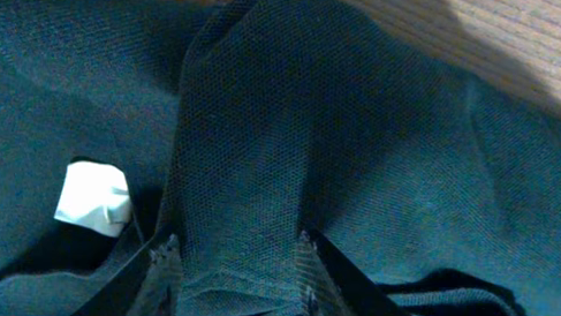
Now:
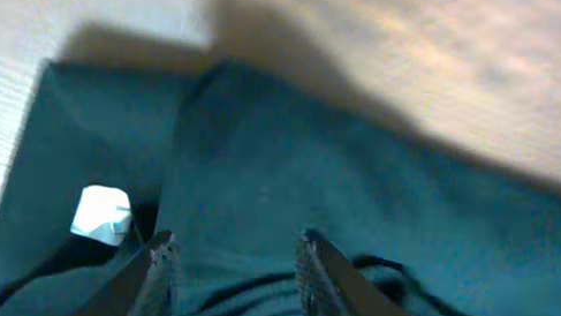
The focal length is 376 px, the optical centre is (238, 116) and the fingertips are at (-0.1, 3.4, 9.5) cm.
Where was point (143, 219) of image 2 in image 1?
[143, 210]
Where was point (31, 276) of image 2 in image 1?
[9, 268]
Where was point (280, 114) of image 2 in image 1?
[351, 68]
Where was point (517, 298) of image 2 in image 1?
out of view
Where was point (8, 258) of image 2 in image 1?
out of view
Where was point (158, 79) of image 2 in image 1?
[159, 8]
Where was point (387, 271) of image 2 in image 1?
[482, 293]
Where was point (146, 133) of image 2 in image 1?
[146, 90]
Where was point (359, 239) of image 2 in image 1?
[454, 253]
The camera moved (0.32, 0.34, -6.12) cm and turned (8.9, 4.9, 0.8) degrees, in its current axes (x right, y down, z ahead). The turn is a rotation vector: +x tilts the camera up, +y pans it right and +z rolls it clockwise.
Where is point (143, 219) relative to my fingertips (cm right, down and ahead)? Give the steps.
In image 1: (143, 210)
Lens distortion: small
Corrected for the turn = (143, 210) rotated by (-8.9, -4.9, -0.8) degrees = (103, 280)
Parallax in y = 280 - 219 = 61 px
Pixels from centre = 280 - 116 = 164 px
Depth = (focal length · move down - pixels from centre · move ahead) / parallax = (376 · 0.34 - 164 · (-6.12)) / 61 = (127.84 - (-1003.68)) / 61 = 1131.52 / 61 = 18.5 cm
Right of the camera = (x - centre x) · depth / focal length = (143 - 238) · 18.5 / 376 = -4.7 cm
Down from the camera = (y - centre y) · depth / focal length = (219 - 116) · 18.5 / 376 = 5.1 cm
Offset = (right, down, depth) - fingertips = (-4.7, 5.1, 18.5) - (-0.1, 3.4, 9.5) = (-4.6, 1.7, 9.0) cm
Between the fingers? no
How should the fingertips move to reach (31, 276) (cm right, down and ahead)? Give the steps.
In image 1: (9, 268)
Lens distortion: small
Corrected for the turn = (9, 268) rotated by (-8.9, -4.9, -0.8) degrees = (-57, 358)
Parallax in x = -57 - 31 = -88 px
Pixels from centre = -57 - 238 = -295 px
Depth = (focal length · move right - pixels from centre · move ahead) / parallax = (376 · 0.32 - (-295) · (-6.12)) / (-88) = (120.32 - 1805.4) / (-88) = -1685.08 / (-88) = 19.1 cm
Right of the camera = (x - centre x) · depth / focal length = (31 - 238) · 19.1 / 376 = -10.5 cm
Down from the camera = (y - centre y) · depth / focal length = (276 - 116) · 19.1 / 376 = 8.1 cm
Offset = (right, down, depth) - fingertips = (-10.5, 8.1, 19.1) - (-0.1, 3.4, 9.5) = (-10.4, 4.7, 9.6) cm
Between the fingers? no
